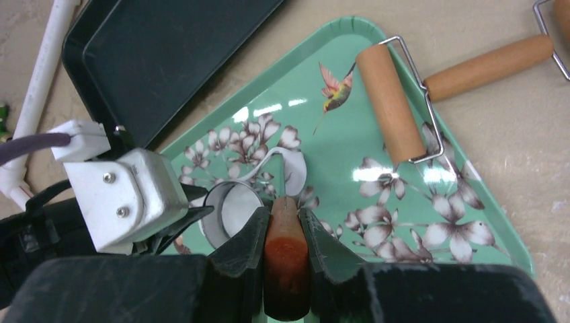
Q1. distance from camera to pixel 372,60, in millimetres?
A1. 262 millimetres.

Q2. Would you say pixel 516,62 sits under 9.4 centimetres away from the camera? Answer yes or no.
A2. No.

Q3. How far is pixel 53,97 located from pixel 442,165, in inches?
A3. 23.9 inches.

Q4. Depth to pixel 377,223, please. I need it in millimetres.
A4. 291 millimetres.

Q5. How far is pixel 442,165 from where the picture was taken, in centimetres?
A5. 26.9 centimetres.

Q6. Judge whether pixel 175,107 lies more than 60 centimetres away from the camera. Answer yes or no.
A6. No.

